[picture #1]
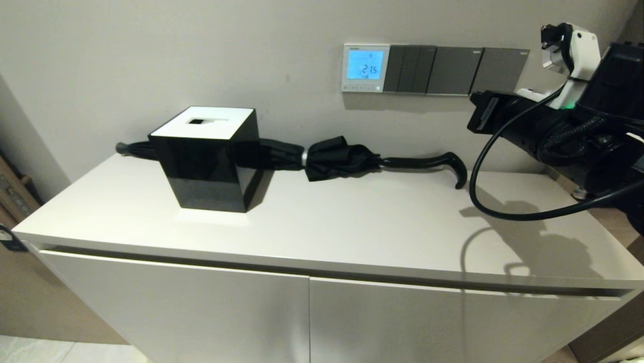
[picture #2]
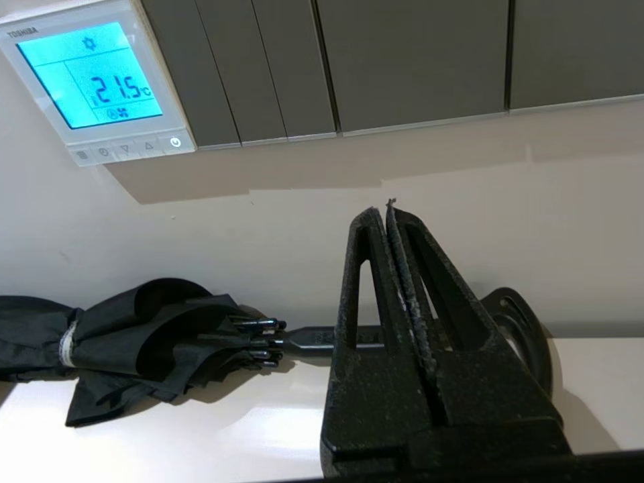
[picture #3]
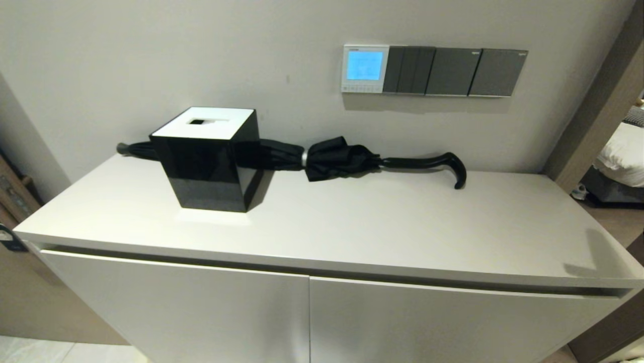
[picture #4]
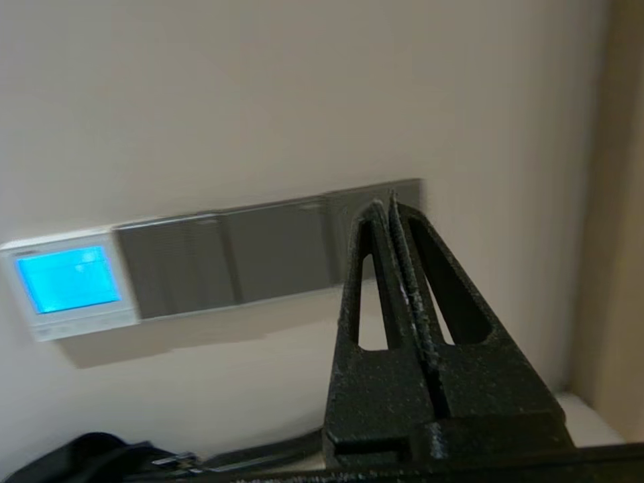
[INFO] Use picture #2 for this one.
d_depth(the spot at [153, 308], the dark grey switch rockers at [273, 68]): 0.109 m
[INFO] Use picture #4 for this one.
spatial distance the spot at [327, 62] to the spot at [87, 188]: 0.209 m
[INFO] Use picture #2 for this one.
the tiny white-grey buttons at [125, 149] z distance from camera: 0.263 m
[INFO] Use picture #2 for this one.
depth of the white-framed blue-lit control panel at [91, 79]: 0.236 m
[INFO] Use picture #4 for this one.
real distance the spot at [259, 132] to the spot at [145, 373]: 0.249 m
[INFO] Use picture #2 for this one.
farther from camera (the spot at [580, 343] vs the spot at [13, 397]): the spot at [13, 397]
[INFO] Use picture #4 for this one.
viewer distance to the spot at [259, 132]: 0.338 m
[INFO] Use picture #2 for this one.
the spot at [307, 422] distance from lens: 0.301 m
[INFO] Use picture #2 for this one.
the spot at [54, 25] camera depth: 0.219 m
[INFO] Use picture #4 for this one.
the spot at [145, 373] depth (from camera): 0.404 m
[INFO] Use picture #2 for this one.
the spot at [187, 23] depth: 0.209 m
